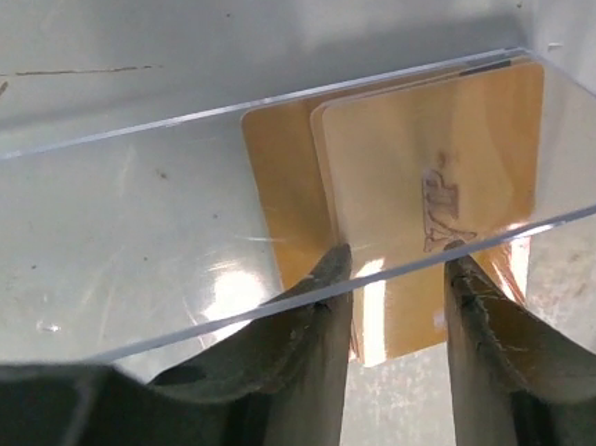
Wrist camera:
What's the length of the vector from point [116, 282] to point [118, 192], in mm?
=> 26
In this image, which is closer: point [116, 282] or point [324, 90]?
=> point [324, 90]
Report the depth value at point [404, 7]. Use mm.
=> 125
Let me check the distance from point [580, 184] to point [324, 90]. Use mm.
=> 81
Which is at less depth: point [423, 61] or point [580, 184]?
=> point [423, 61]
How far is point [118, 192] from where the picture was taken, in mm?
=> 140
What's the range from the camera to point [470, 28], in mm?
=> 130
